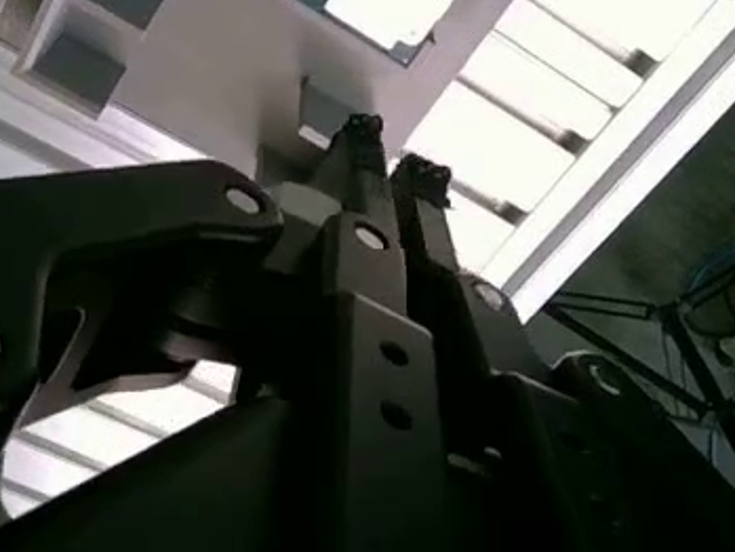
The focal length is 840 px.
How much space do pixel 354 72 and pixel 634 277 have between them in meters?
1.21

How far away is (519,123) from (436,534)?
285mm

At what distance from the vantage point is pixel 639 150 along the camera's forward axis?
13.73 inches

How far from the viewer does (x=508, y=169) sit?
1.153 ft

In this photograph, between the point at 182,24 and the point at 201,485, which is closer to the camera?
the point at 201,485

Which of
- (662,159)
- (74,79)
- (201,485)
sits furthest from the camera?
(662,159)

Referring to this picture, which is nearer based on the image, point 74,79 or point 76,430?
point 74,79

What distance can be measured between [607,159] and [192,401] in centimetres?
22.8

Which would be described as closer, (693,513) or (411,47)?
(693,513)

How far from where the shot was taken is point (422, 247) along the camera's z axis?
140mm

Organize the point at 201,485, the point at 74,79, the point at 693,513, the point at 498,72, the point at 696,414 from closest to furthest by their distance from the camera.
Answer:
the point at 201,485 → the point at 693,513 → the point at 74,79 → the point at 498,72 → the point at 696,414

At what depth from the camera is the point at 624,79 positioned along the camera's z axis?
0.33 m

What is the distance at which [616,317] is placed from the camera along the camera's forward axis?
1.36 m

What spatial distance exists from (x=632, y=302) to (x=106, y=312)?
4.286 ft

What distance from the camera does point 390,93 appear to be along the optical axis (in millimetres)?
322

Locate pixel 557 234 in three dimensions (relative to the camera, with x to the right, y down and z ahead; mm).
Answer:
(82, -18, 371)

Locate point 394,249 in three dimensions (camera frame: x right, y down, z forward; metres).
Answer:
(0.004, -0.004, 0.123)

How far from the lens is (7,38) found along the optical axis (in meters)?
0.31

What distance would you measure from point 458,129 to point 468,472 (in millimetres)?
261

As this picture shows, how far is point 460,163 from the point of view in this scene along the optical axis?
0.35 metres

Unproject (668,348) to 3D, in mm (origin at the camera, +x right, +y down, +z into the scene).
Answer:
(482, 116, 1379)

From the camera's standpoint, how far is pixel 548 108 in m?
0.34
